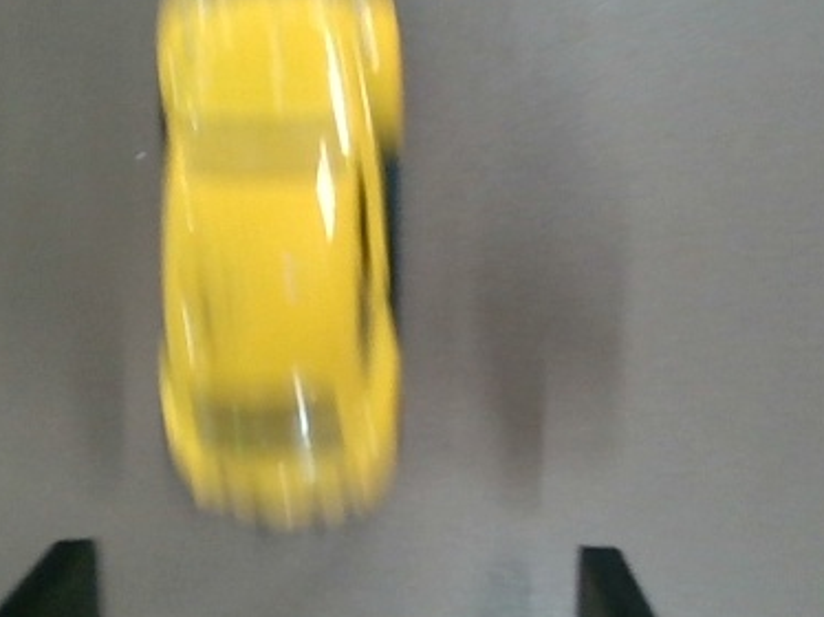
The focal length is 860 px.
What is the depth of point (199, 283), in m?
0.134
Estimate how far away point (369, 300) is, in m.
0.143
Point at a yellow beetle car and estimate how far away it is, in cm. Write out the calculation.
Position in the image: (280, 236)
Edges: (161, 244), (388, 244)
Size in the image = 388 − 161 = 227 px
Physical size ≈ 3.7 cm
Depth = focal length × physical size / size in the image = 860 × 3.7 / 227 = 14.0 cm
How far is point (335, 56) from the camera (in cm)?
13.8
